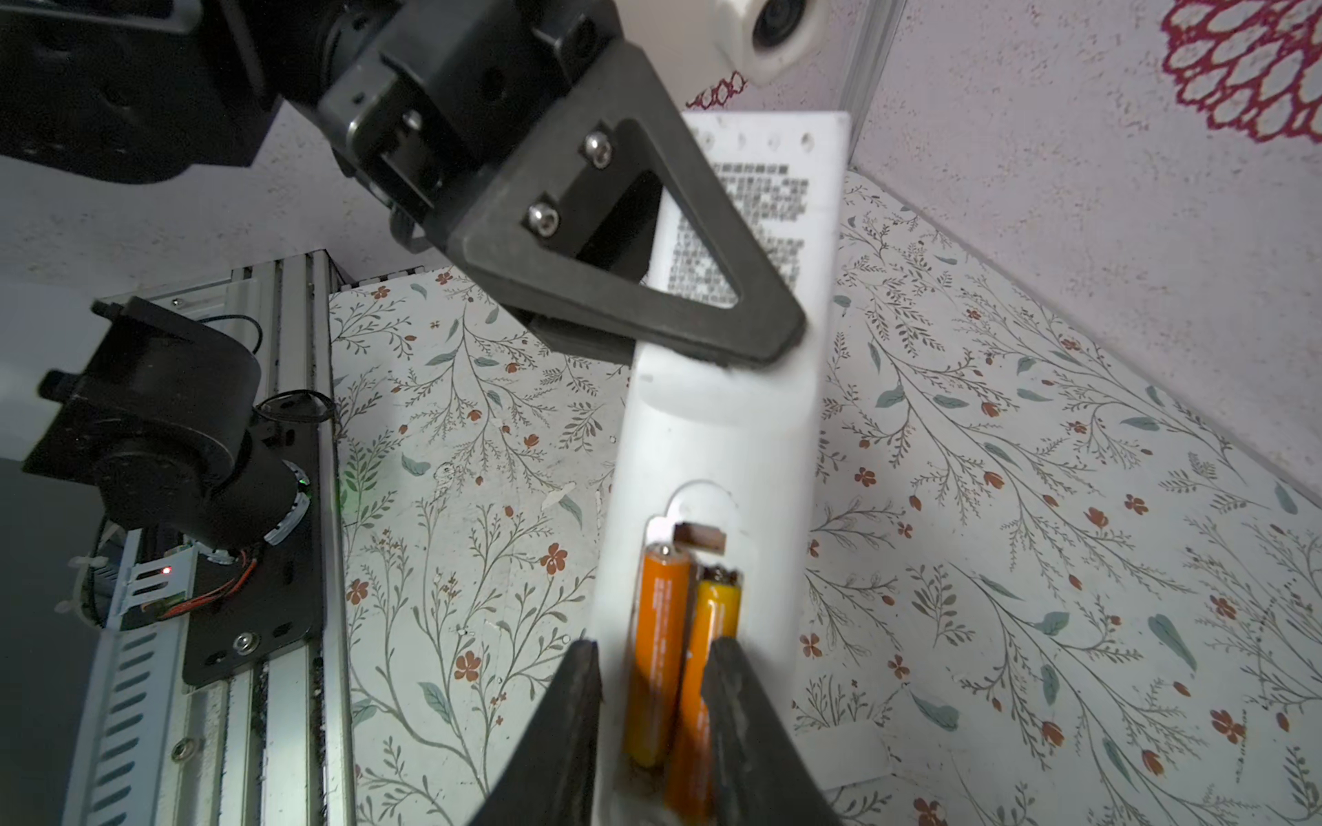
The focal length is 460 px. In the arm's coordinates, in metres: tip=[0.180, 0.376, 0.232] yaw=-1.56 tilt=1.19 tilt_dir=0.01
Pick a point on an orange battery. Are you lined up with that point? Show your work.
Orange battery: pixel (663, 592)
Where the gripper would land if it went straight down: (650, 666)
Gap right in the picture ~ 0.002 m
Gap up in the picture ~ 0.011 m
Picture right, in the arm's axes = (cos(yaw), sin(yaw)) = (cos(-1.56), sin(-1.56)) = (0.011, -1.000)
Picture up, in the arm's axes = (-sin(yaw), cos(yaw)) = (1.000, 0.011)
Move = gap right * picture right + gap up * picture up = 0.002 * (0.011, -1.000) + 0.011 * (1.000, 0.011) = (0.011, -0.002) m
New position = tip + move = (0.180, 0.376) + (0.011, -0.002) = (0.191, 0.374) m
Distance to move = sqrt(0.011**2 + (-0.002)**2) = 0.011 m
Lined up (within 0.02 m)? 0.011 < 0.02, so yes
